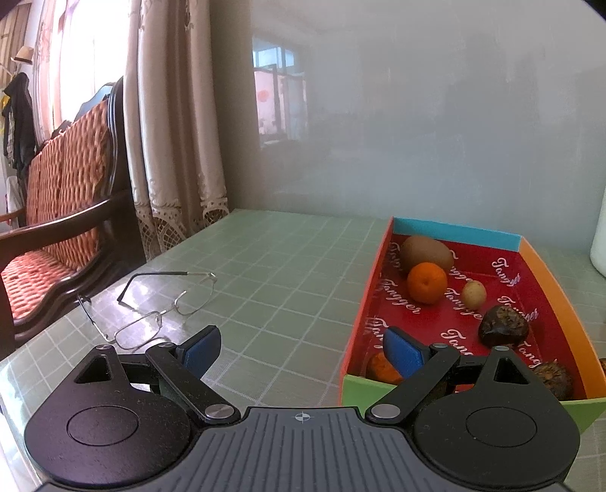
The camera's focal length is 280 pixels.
> How far does the camera sit from the point at (335, 318) in cm?
24.8 centimetres
> Camera-to-point at (517, 91) range in cm?
28.9 centimetres
> Need depth of the point at (393, 312) from the camera. Answer in cm.
24.8 centimetres
> What distance separates the point at (468, 256) from the camera in cm?
29.2 centimetres
> Okay, the point at (162, 462) versus the point at (232, 199): which one's closer to the camera?
the point at (162, 462)
> Range to the point at (484, 117) in cm?
34.0 centimetres
